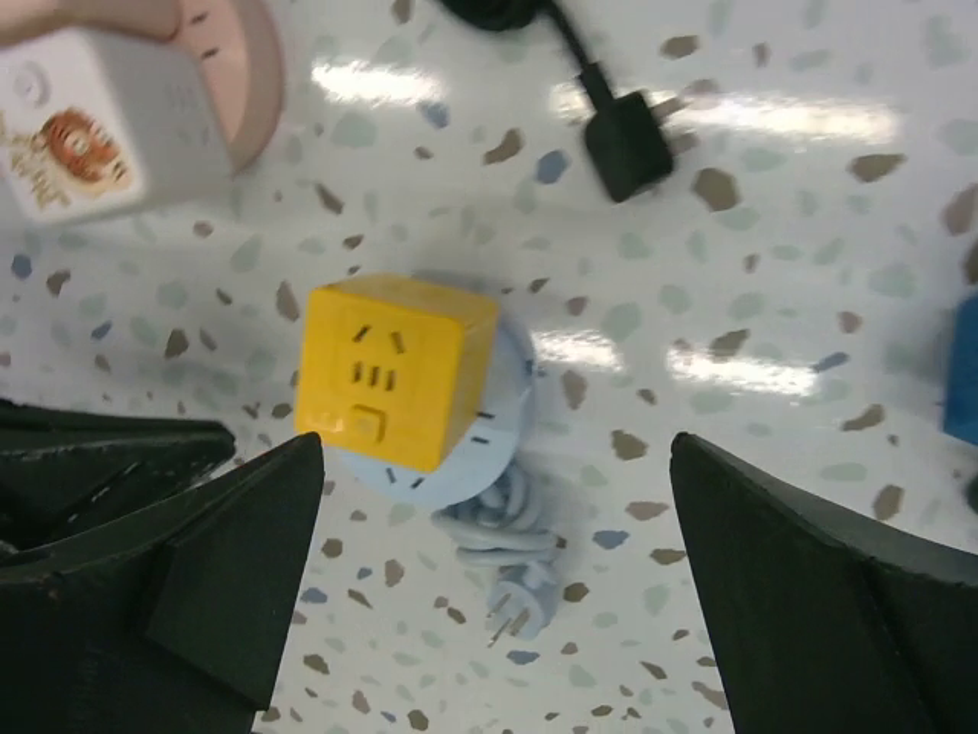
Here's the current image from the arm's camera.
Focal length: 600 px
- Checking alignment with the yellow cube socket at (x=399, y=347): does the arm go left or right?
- Easy: left.
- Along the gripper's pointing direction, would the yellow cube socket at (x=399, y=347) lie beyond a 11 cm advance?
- no
